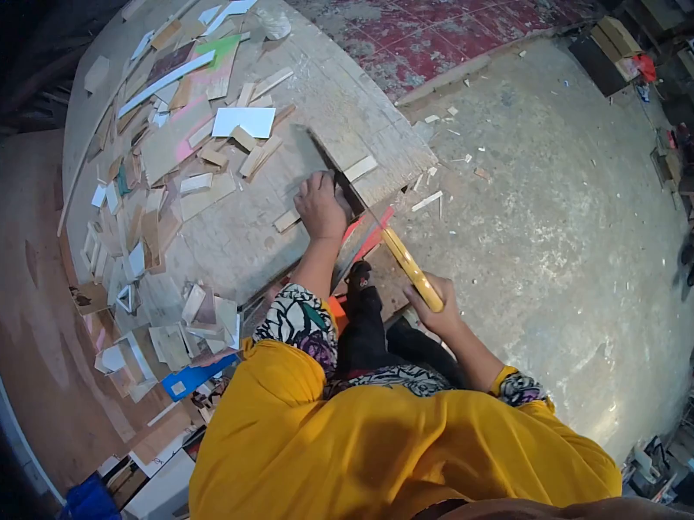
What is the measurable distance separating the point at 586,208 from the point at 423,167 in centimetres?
131.6

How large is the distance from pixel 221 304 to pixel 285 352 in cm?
26.8

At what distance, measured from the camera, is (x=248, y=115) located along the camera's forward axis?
464 mm

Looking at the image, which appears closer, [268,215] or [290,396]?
[290,396]

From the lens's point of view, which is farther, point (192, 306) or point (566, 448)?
point (192, 306)

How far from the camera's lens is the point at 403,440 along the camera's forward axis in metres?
0.199

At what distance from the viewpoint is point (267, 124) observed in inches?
18.59

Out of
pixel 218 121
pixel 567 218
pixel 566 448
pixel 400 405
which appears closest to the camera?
pixel 566 448

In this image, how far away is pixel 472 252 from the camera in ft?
3.694

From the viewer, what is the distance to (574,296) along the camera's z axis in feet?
3.520

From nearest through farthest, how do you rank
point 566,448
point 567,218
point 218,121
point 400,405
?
point 566,448 < point 400,405 < point 218,121 < point 567,218

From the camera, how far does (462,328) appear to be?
0.365 m

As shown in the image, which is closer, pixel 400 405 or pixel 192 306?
pixel 400 405

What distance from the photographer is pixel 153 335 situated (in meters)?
0.507

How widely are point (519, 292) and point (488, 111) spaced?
36.87 inches

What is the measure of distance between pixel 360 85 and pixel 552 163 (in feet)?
3.948

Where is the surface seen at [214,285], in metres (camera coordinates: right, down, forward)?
(-0.286, 0.053, 0.522)

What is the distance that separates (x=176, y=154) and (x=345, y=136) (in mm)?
400

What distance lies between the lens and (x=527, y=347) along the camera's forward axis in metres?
1.121

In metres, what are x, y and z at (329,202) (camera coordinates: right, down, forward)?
(-0.030, -0.094, 0.436)

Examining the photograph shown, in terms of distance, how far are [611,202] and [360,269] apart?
62.21 inches

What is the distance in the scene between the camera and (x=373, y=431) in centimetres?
21.1

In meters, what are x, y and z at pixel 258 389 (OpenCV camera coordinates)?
(-0.094, 0.129, 0.238)
